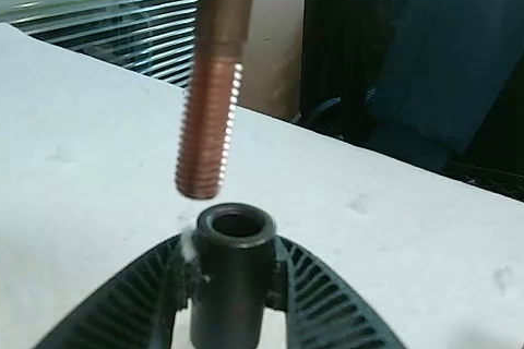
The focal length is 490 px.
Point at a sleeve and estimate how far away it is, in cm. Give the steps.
Pixel: (234, 303)
Endpoints: (192, 285), (273, 277)
Apparent span = √((273 − 192)² + (285 − 277)²) = 81 px
Actual span ≈ 2.1 cm
Distance = focal length × actual span / apparent span = 490 × 2.1 / 81 = 12.7 cm
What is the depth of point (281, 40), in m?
1.35
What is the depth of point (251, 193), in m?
0.40
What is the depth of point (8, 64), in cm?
60.6
